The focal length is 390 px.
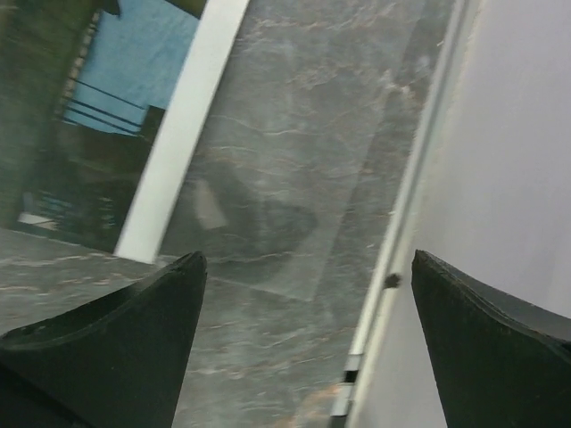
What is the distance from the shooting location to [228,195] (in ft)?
0.56

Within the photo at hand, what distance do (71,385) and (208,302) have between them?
0.340ft

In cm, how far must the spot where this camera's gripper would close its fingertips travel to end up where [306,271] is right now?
4.1

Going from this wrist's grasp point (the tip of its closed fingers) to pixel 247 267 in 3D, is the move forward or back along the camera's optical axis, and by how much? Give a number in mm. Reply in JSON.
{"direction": "forward", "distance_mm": 28}

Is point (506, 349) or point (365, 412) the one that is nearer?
point (506, 349)

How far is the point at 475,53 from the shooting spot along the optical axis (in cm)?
25.7

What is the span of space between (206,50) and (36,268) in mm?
104

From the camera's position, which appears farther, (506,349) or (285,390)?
(285,390)

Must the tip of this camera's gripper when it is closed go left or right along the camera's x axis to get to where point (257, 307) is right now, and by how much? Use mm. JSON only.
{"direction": "left", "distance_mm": 22}

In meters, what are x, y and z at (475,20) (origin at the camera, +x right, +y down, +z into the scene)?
(0.135, -0.137, 0.264)

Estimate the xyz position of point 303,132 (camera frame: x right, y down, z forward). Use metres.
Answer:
(0.009, -0.038, 0.178)

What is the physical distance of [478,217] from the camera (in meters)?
0.22

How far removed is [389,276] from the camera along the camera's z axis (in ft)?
0.89

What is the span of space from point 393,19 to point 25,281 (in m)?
0.20

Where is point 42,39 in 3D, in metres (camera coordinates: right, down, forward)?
(-0.082, -0.059, 0.135)

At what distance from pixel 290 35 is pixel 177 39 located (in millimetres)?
49

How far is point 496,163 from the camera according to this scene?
22.1 centimetres

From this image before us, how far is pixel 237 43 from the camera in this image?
0.16 m

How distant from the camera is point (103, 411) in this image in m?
0.08

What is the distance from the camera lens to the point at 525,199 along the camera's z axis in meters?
0.20

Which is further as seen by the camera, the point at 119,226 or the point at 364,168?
the point at 364,168

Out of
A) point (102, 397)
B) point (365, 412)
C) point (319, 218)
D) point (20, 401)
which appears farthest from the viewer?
point (365, 412)

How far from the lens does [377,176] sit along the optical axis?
197mm

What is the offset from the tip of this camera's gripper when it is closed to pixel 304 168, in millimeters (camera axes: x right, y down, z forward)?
(0, -39, 32)

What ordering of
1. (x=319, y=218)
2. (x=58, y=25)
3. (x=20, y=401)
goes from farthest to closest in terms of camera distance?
1. (x=319, y=218)
2. (x=58, y=25)
3. (x=20, y=401)

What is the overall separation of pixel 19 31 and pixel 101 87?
2.8 cm

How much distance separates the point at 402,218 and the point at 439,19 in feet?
0.42
